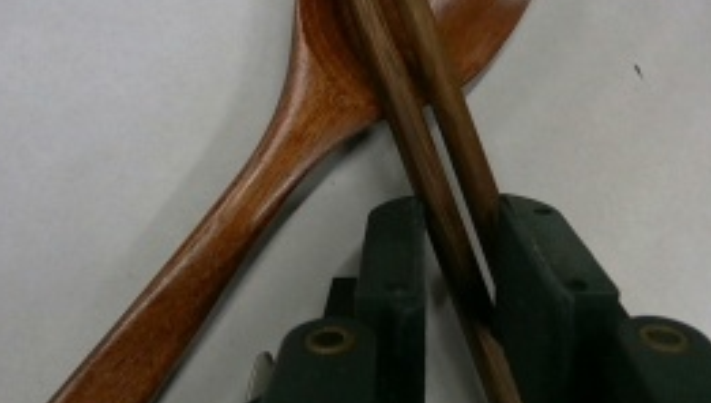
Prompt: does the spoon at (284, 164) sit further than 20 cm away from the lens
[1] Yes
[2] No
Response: 2

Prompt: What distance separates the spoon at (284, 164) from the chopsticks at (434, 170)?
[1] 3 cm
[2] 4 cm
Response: 1

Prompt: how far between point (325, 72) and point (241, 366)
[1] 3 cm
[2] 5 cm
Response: 2

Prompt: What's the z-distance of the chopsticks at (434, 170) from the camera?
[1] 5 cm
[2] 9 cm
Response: 2

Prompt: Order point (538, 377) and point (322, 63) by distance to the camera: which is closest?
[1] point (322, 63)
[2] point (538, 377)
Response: 2

